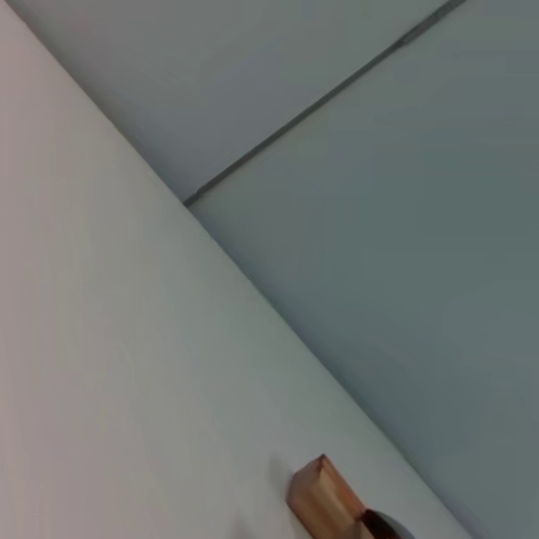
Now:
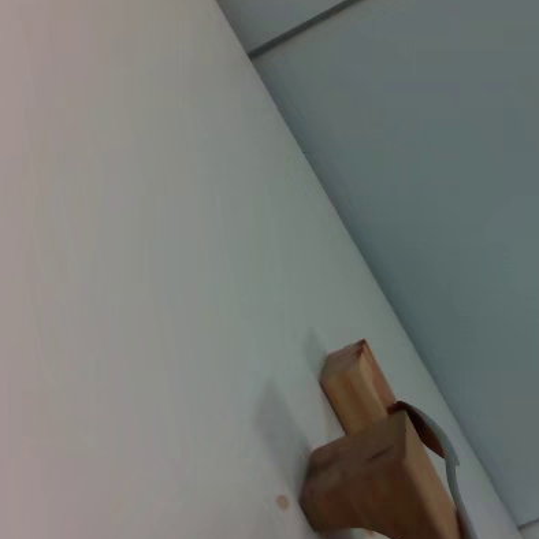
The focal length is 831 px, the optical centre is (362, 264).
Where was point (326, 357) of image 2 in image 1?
[292, 477]
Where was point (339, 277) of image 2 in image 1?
[299, 392]
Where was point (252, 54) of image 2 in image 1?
[187, 202]
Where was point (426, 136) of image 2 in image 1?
[358, 244]
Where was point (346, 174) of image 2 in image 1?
[292, 291]
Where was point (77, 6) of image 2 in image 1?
[19, 226]
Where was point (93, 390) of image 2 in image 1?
out of view
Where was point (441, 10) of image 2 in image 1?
[348, 134]
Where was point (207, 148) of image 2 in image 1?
[153, 312]
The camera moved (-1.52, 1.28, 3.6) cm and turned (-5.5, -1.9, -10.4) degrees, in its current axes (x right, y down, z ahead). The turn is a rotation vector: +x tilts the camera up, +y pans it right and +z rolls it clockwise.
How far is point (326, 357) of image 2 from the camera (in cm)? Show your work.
Same point in image 1: (292, 477)
Lens distortion: small
With the camera's turn undone = (292, 477) rotated by (5.5, 1.9, 10.4) degrees = (291, 381)
Parallax in x = 291 − 326 = -35 px
Pixels from centre = 291 − 362 = -71 px
Depth = (focal length × move right − pixels from centre × move ahead) ÷ parallax = (831 × (-1.52) − (-71) × 3.6) ÷ (-35) = (-1263.12 − (-255.6)) ÷ (-35) = -1007.52 ÷ (-35) = 28.8 cm
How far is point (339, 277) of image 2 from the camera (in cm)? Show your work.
Same point in image 1: (299, 392)
Lens distortion: small
With the camera's turn undone = (299, 392) rotated by (5.5, 1.9, 10.4) degrees = (312, 301)
Parallax in x = 312 − 339 = -27 px
Pixels from centre = 312 − 362 = -50 px
Depth = (focal length × move right − pixels from centre × move ahead) ÷ parallax = (831 × (-1.52) − (-50) × 3.6) ÷ (-27) = (-1263.12 − (-180)) ÷ (-27) = -1083.12 ÷ (-27) = 40.1 cm
